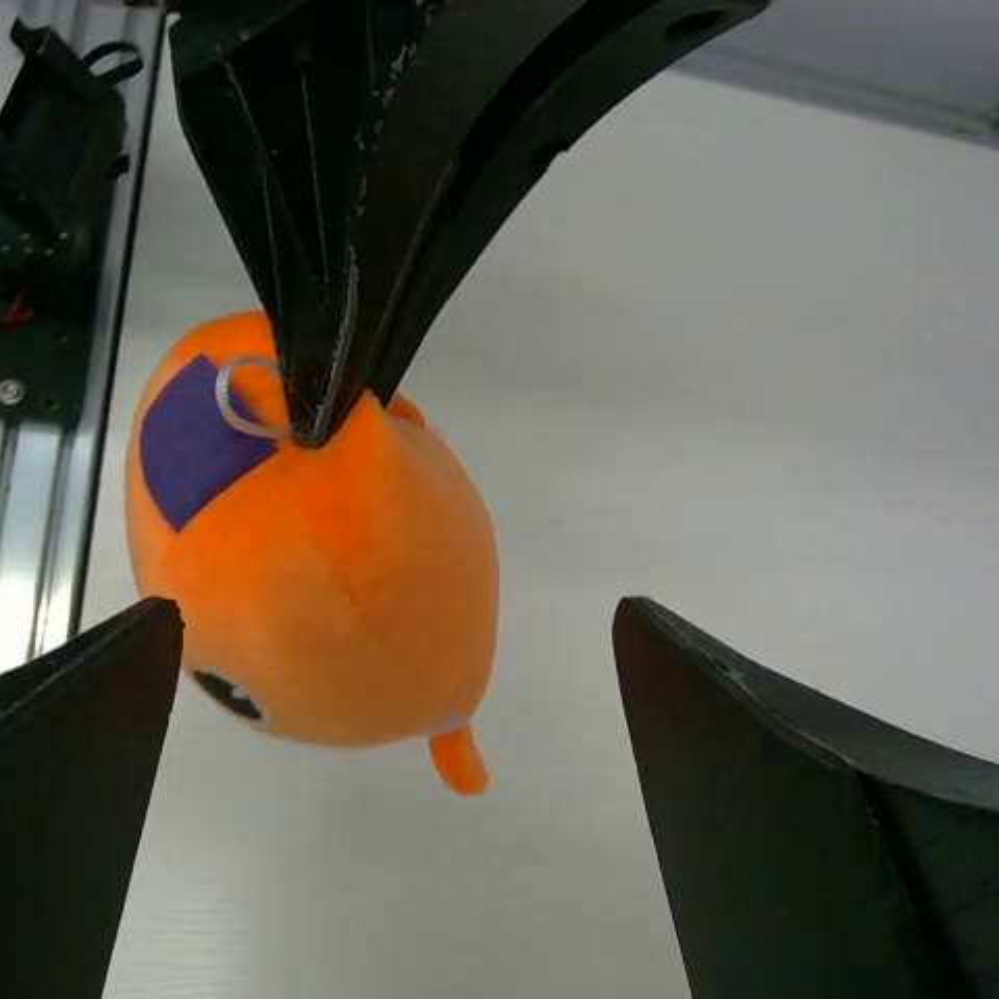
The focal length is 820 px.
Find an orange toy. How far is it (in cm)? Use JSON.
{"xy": [329, 573], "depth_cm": 16.4}
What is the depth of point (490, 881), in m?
0.459
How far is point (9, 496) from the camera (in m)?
0.439
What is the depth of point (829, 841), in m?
0.075
